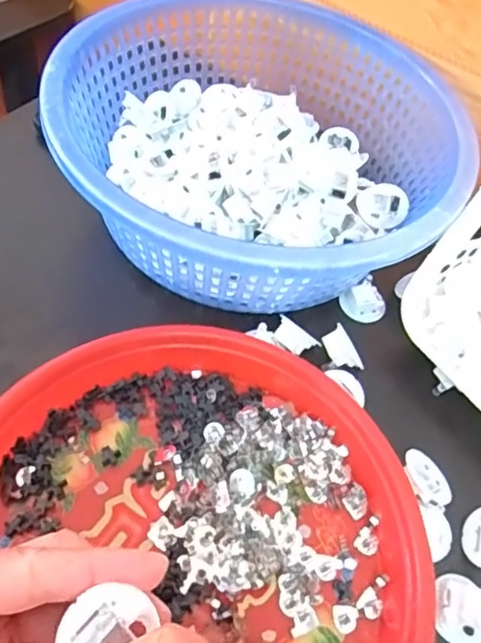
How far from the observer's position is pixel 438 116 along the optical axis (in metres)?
0.40

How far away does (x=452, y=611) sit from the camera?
0.31 m

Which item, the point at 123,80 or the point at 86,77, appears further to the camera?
the point at 123,80

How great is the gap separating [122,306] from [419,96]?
0.879 feet

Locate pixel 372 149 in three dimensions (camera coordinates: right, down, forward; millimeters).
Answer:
(109, -142, 470)

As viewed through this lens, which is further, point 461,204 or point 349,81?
point 349,81

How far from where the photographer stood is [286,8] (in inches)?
17.95

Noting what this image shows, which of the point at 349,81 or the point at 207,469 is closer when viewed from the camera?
the point at 207,469

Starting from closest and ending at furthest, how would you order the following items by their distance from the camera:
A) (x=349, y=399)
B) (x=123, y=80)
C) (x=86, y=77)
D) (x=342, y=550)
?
(x=342, y=550) → (x=349, y=399) → (x=86, y=77) → (x=123, y=80)

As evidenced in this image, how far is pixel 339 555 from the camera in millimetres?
317

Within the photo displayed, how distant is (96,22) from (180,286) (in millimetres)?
195

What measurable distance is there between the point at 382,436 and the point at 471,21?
0.987 ft

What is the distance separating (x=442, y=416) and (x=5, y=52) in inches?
20.15

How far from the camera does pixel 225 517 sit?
31.7 centimetres

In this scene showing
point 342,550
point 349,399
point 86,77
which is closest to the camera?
point 342,550

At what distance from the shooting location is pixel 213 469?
0.33m

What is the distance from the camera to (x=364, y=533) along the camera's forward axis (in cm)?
32.7

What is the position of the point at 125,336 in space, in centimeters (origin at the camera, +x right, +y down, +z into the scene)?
(-6.8, 0.9, 34.8)

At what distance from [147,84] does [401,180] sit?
0.22 metres

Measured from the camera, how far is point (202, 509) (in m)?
0.32

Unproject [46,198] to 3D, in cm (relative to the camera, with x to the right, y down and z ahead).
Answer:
(-15.1, -9.6, 44.9)

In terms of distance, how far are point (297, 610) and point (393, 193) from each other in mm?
269

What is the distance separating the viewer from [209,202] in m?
0.40
